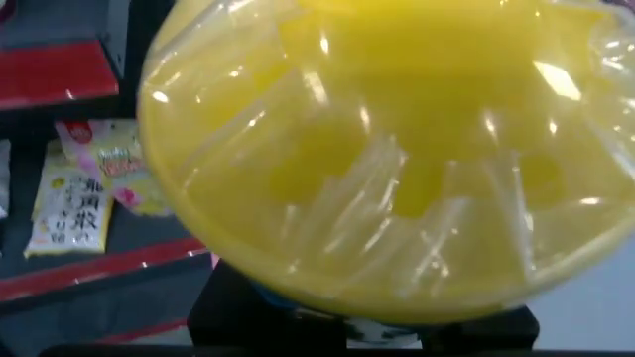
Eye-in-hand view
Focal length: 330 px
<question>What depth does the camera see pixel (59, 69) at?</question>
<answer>I'd say 0.249 m.</answer>
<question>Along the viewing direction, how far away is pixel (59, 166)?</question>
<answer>Roughly 0.658 m.</answer>
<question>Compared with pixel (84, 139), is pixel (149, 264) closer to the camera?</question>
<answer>No</answer>
